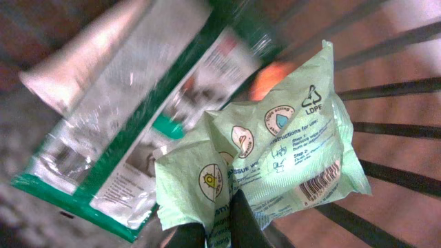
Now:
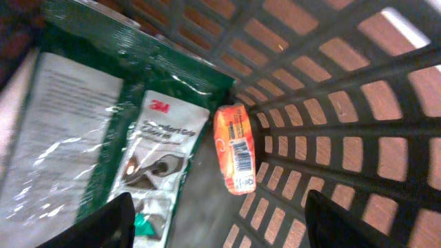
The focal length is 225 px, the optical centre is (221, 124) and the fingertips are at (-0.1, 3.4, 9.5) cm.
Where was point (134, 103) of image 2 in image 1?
[212, 32]
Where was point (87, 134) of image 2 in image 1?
[174, 42]
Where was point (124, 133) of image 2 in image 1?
[197, 53]
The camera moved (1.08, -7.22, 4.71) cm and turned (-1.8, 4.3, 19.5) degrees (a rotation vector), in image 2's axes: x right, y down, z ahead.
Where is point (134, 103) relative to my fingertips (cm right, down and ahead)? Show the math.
Match in image 1: (212, 32)
Lens distortion: small
Without the rotation = (212, 32) rotated by (1.8, -4.3, -19.5) degrees = (163, 34)
Disparity in y = 34 - 103 = -69 px
Pixels from centre = 34 - 124 = -90 px
Depth = (focal length * move down - pixels from centre * move ahead) / disparity = (225 * (-7.22) - (-90) * 4.71) / (-69) = (-1624.5 - (-423.9)) / (-69) = -1200.6 / (-69) = 17.4 cm
Right of the camera = (x - centre x) * depth / focal length = (134 - 221) * 17.4 / 225 = -6.7 cm
Down from the camera = (y - centre y) * depth / focal length = (103 - 124) * 17.4 / 225 = -1.6 cm
From the fingertips = (right, down, depth) - fingertips = (-6.7, -1.6, 17.4) - (-0.1, 3.4, 9.5) = (-6.6, -5.0, 7.9) cm
Is that point where the fingertips would close? no
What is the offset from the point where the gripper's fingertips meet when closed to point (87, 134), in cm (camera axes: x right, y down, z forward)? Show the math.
Match in image 1: (174, 42)
Lens distortion: small
Without the rotation = (174, 42) rotated by (1.8, -4.3, -19.5) degrees = (129, 56)
Disparity in y = 56 - 134 = -78 px
Pixels from centre = 56 - 124 = -68 px
Depth = (focal length * move down - pixels from centre * move ahead) / disparity = (225 * (-7.22) - (-68) * 4.71) / (-78) = (-1624.5 - (-320.28)) / (-78) = -1304.22 / (-78) = 16.7 cm
Right of the camera = (x - centre x) * depth / focal length = (87 - 221) * 16.7 / 225 = -9.9 cm
Down from the camera = (y - centre y) * depth / focal length = (134 - 124) * 16.7 / 225 = 0.7 cm
From the fingertips = (right, down, depth) - fingertips = (-9.9, 0.7, 16.7) - (-0.1, 3.4, 9.5) = (-9.8, -2.7, 7.2) cm
Is that point where the fingertips would close? no
